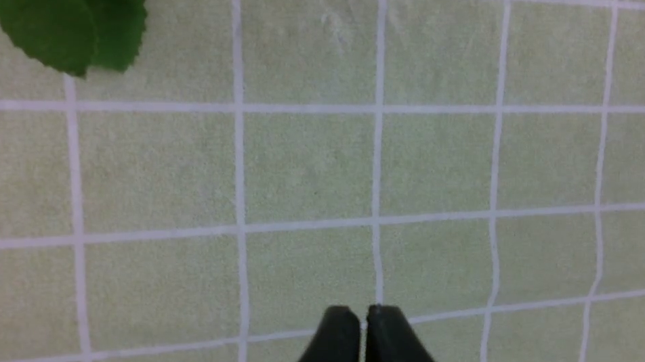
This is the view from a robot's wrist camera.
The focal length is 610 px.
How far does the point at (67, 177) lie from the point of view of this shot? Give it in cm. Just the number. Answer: 18.5
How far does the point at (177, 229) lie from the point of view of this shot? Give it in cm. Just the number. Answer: 19.6
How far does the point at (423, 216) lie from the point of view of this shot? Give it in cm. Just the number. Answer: 22.1
